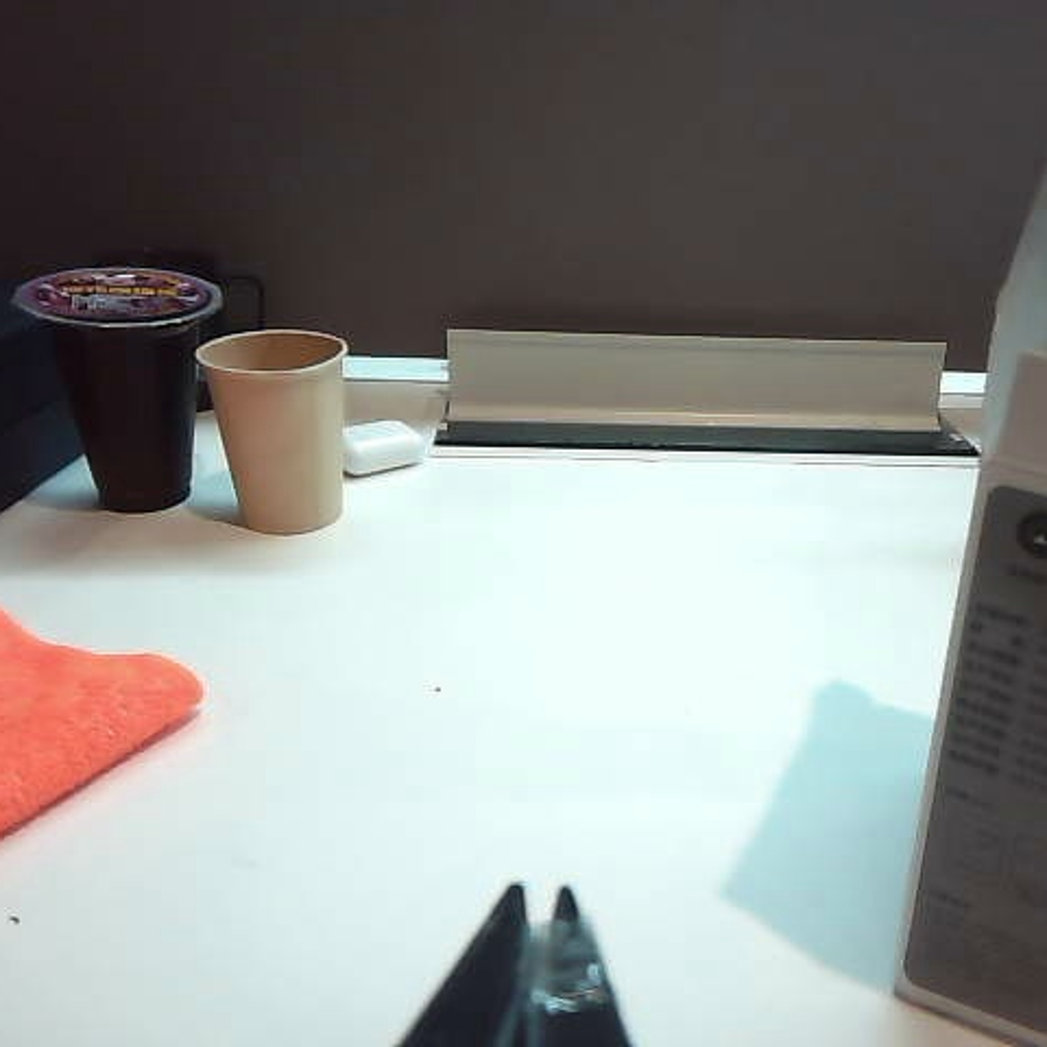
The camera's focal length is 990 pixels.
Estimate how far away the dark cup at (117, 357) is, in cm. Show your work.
True size ≈ 13.0 cm
Edges: (117, 269), (117, 511)
Apparent size = 511 − 269 = 242 px
Distance = focal length × true size / apparent size = 990 × 13.0 / 242 = 53.2 cm
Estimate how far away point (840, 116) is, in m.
0.69
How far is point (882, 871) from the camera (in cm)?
32.8
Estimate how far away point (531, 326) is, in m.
0.75
